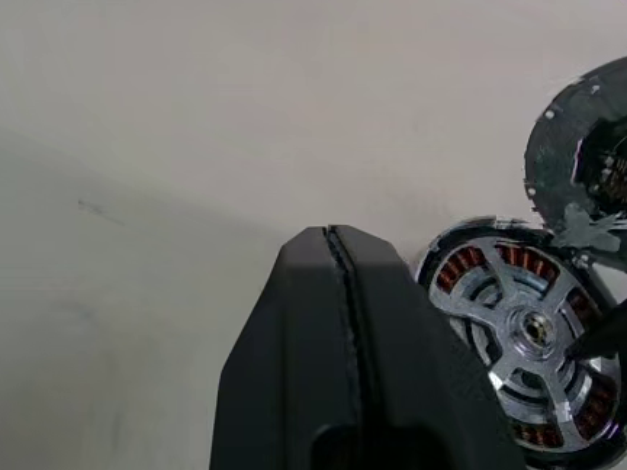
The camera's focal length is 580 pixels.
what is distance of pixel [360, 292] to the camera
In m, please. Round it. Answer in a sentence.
From where the picture was taken, pixel [360, 292] is about 0.07 m away.

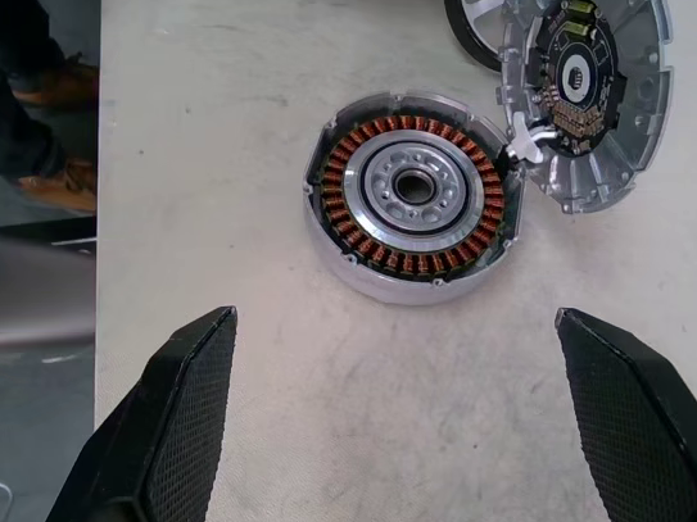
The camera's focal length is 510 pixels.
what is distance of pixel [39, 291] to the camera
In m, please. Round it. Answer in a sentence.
From where the picture was taken, pixel [39, 291] is about 0.36 m away.

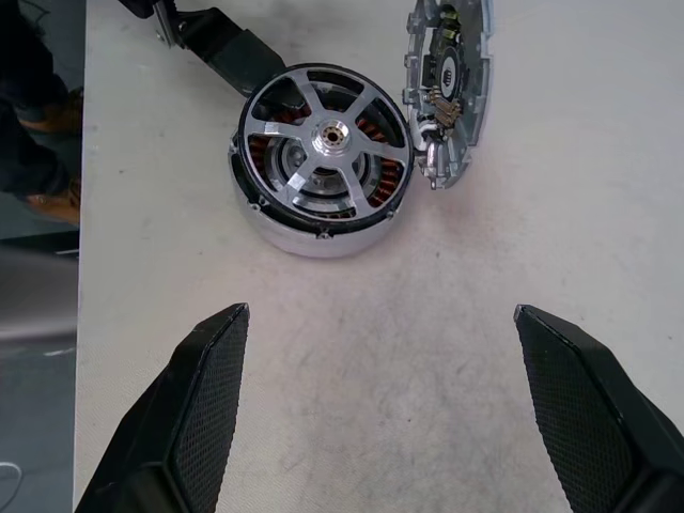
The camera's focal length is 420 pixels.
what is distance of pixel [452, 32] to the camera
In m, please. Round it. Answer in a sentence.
From where the picture was taken, pixel [452, 32] is about 0.17 m away.

